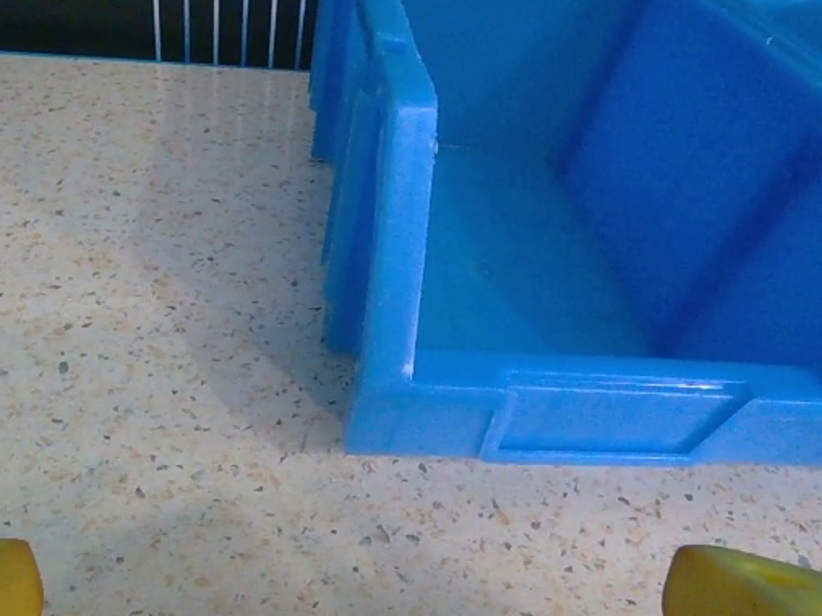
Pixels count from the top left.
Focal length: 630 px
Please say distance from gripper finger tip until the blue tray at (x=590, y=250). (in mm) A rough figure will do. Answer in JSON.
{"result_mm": 262}
